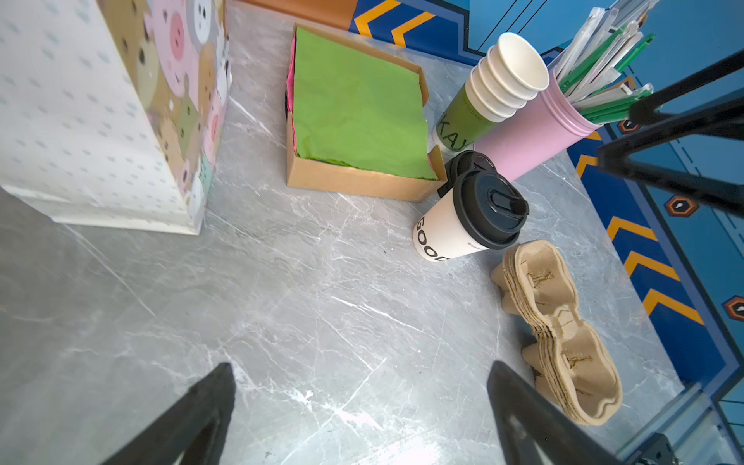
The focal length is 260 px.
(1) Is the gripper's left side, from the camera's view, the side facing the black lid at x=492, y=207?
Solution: no
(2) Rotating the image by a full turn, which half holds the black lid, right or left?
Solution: right
